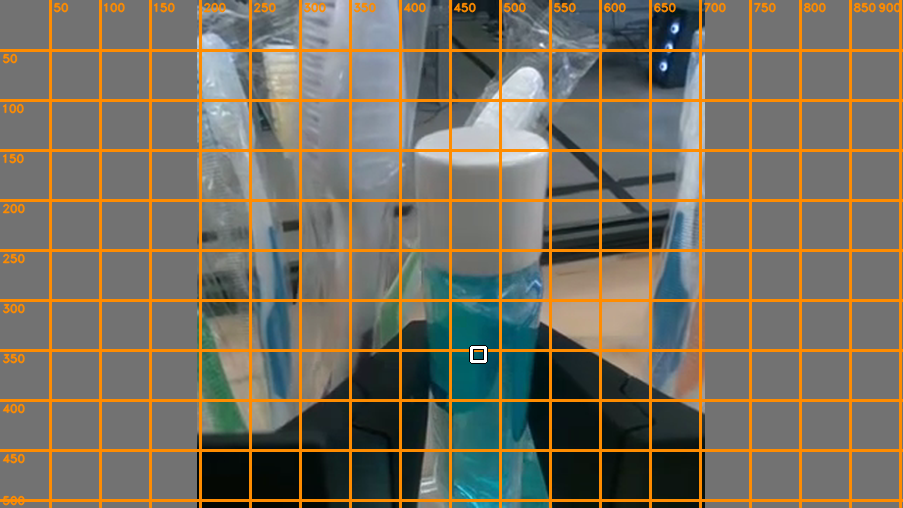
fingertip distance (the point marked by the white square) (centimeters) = 3
